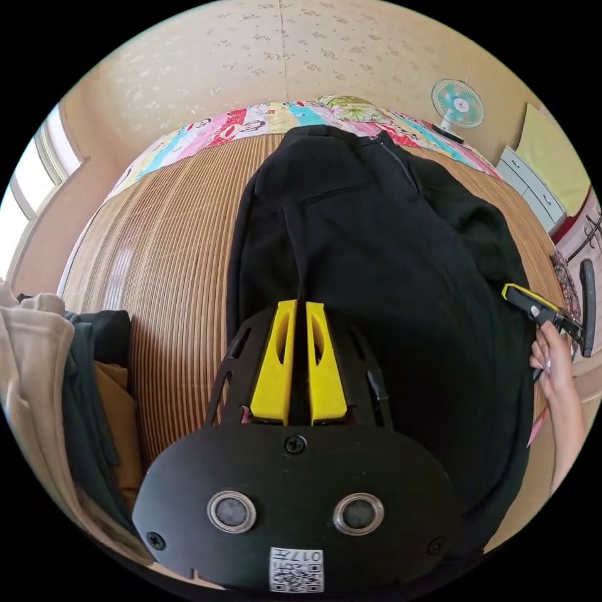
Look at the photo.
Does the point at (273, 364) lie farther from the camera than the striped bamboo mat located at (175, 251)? no
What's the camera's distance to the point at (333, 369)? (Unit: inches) Its depth is about 3.1 inches.
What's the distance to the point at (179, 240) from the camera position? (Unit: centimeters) I'd estimate 21.1 centimeters.
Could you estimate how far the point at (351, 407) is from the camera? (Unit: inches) About 2.5 inches from the camera.
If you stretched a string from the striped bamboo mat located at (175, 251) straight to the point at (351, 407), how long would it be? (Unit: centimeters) Roughly 27.2 centimeters.
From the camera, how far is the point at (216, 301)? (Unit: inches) 7.0 inches from the camera.
